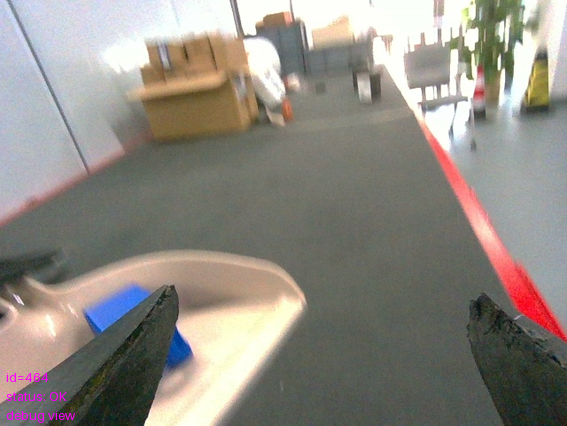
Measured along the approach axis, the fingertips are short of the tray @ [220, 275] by 14.8 cm.
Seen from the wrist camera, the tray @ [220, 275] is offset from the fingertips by 6.7 cm to the left.
